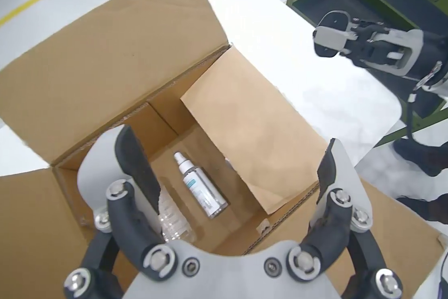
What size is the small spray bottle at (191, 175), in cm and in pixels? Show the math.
Actual span ~ 14.4 cm
Edge pixels: (174, 153), (220, 212)
Apparent span = sqrt((220 - 174)**2 + (212 - 153)**2) = 75 px
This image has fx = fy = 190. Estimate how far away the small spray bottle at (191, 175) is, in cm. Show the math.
Depth = focal length * actual span / apparent span = 190 * 14.4 / 75 = 36.5 cm
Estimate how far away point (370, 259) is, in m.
0.069
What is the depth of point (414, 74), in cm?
21.7
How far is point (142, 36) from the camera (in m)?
0.253
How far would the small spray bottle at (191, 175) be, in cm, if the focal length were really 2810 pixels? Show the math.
Depth = focal length * actual span / apparent span = 2810 * 14.4 / 75 = 539.5 cm
